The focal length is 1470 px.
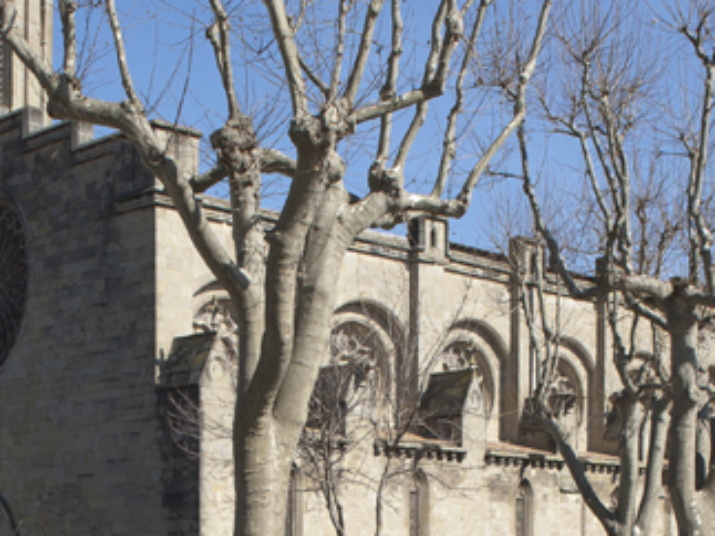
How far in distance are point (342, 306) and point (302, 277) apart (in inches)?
853

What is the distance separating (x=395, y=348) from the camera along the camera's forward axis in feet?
117

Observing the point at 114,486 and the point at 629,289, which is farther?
the point at 114,486

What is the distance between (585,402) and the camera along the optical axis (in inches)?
1773

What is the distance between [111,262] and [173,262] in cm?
176

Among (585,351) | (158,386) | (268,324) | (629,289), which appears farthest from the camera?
(585,351)

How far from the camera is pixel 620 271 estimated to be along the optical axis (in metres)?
22.7

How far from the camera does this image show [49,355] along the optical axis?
34445mm

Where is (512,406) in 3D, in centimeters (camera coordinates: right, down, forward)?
(434, 389, 4128)

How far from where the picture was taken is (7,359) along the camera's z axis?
1416 inches

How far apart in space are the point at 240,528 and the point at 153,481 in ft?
56.2

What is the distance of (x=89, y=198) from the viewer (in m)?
34.0

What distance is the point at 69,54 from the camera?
51.1 feet

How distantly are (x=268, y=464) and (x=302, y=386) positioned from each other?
0.84 meters

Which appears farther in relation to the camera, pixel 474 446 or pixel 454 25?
pixel 474 446

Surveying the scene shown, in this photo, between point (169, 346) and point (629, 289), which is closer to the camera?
point (629, 289)

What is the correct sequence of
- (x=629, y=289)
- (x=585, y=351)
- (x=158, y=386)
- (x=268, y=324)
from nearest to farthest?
(x=268, y=324), (x=629, y=289), (x=158, y=386), (x=585, y=351)

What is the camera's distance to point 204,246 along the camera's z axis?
1487cm

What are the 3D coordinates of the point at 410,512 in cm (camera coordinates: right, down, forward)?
(128, 588, 3523)

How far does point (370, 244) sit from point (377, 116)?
2171 centimetres

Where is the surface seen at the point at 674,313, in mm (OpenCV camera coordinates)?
(4921, 711, 22989)

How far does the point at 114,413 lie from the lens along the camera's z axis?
1278 inches

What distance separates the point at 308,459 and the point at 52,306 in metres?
7.98
